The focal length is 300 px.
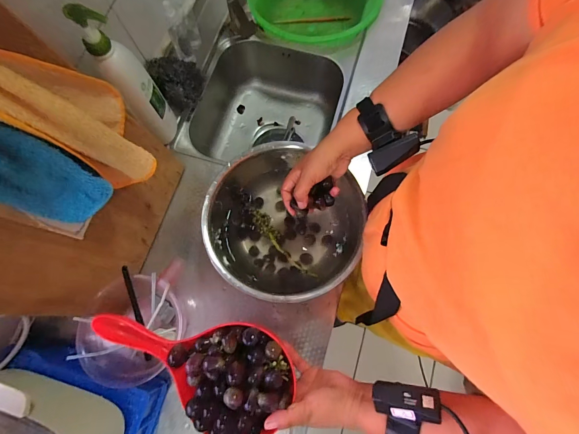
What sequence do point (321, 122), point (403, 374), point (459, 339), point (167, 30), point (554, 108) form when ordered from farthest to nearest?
point (403, 374), point (321, 122), point (167, 30), point (459, 339), point (554, 108)

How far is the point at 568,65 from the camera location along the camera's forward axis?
0.590ft

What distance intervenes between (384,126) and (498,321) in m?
0.280

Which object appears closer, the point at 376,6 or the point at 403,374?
the point at 376,6

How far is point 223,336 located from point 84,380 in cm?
26.3

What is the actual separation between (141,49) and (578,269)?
2.579ft

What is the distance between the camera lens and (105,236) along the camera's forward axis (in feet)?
1.657

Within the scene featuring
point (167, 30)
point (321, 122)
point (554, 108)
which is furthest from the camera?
point (321, 122)

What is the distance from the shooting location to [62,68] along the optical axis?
382 millimetres

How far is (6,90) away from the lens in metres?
0.302

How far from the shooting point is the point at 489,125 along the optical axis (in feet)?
0.740

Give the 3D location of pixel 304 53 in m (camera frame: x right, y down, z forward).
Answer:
(0.039, -0.419, 0.759)

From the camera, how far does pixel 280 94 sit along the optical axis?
0.895 metres

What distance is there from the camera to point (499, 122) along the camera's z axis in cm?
21.6

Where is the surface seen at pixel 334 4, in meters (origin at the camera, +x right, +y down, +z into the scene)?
(0.138, -0.646, 0.904)

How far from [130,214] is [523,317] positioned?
0.572m

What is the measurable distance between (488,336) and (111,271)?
553 millimetres

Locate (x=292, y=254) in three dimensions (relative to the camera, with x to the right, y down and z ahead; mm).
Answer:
(6, 74, 590)

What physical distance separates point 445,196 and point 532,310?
0.344 feet

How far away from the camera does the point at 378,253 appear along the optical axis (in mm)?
403

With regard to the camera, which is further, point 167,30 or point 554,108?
point 167,30

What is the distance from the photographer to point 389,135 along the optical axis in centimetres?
40.8

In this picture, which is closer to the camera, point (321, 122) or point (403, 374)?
point (321, 122)
